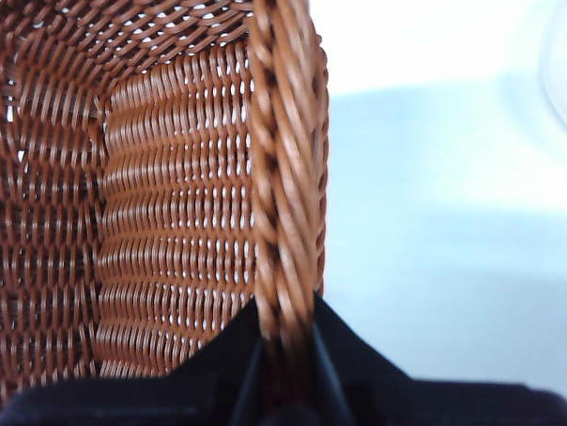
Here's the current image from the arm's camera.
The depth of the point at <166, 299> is 244 mm.
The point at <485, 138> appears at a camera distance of 315 mm.
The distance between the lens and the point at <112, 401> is 66 mm.
